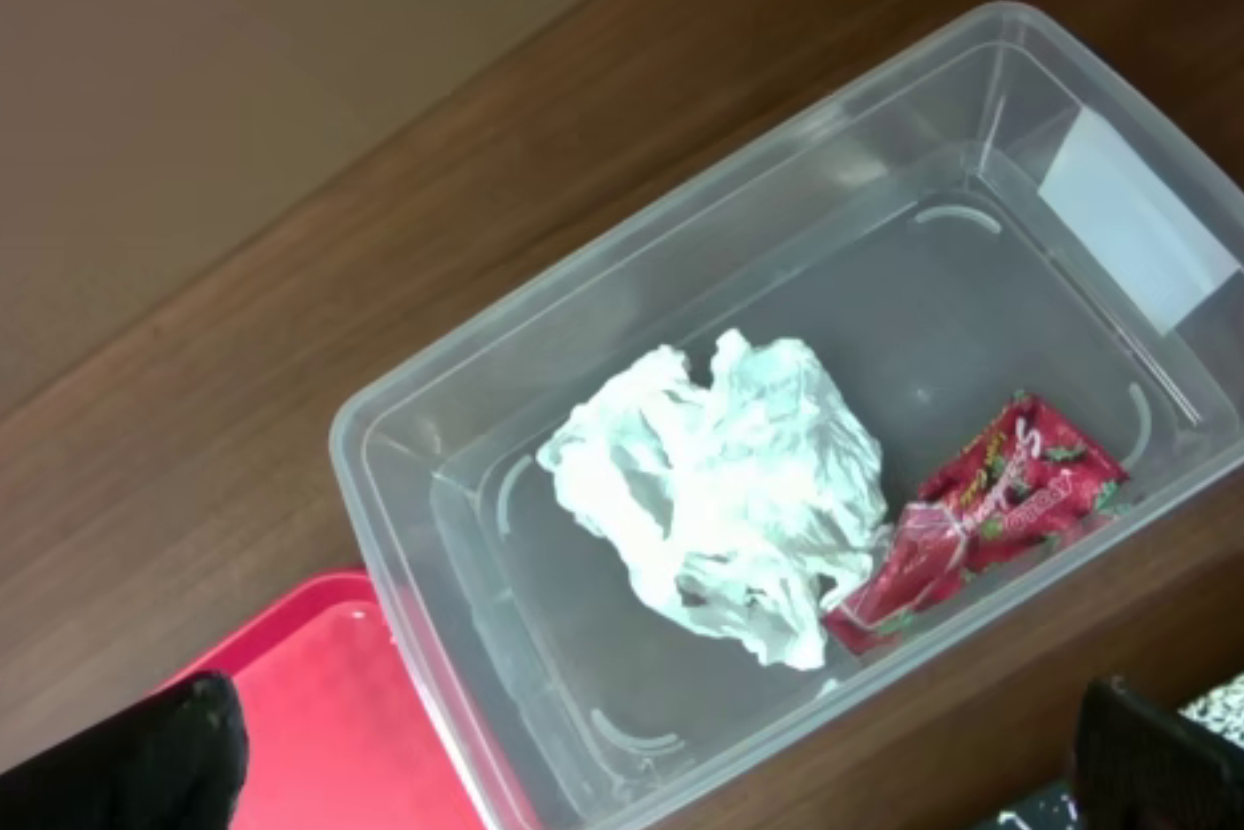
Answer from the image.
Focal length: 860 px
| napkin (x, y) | (728, 499) |
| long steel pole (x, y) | Can't see any long steel pole |
